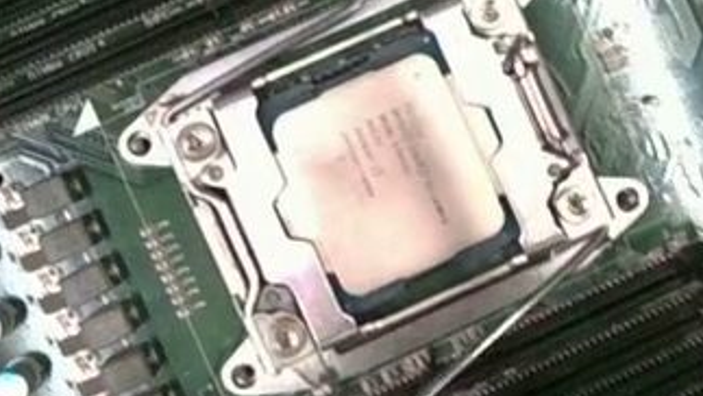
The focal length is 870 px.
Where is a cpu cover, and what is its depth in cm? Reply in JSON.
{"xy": [538, 120], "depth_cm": 18.9}
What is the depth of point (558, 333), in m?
0.191
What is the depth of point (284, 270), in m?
0.186
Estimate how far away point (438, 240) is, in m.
0.186
